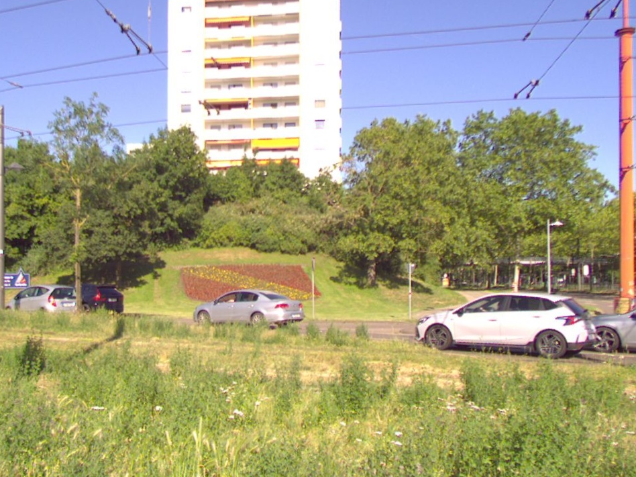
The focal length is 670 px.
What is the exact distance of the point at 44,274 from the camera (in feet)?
142

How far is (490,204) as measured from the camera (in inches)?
2909

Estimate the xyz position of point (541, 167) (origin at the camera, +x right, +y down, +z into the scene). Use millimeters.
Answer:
(21809, -6836, 71876)

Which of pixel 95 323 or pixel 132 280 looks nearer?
pixel 95 323

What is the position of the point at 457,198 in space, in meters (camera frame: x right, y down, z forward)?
(13.52, -3.79, 70.04)

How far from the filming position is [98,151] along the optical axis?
21.4m

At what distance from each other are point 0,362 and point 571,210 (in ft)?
221

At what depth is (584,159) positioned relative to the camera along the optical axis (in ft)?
251

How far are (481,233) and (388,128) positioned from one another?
26798 mm

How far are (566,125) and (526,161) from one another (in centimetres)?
494

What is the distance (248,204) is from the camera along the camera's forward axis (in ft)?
189

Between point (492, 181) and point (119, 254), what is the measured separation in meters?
47.1

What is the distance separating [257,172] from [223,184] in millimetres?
5601

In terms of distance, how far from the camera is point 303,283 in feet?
152

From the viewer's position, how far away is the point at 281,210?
55.9m

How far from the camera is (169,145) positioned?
49.9 m

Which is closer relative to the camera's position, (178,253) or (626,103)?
(626,103)

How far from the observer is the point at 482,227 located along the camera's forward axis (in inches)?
2868

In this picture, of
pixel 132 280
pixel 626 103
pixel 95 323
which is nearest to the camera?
pixel 95 323

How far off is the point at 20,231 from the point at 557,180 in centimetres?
5184

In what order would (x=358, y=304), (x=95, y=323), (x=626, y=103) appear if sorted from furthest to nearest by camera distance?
1. (x=358, y=304)
2. (x=626, y=103)
3. (x=95, y=323)

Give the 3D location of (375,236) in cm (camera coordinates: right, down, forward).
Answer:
(351, -11, 4391)

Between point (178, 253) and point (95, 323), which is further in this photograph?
point (178, 253)
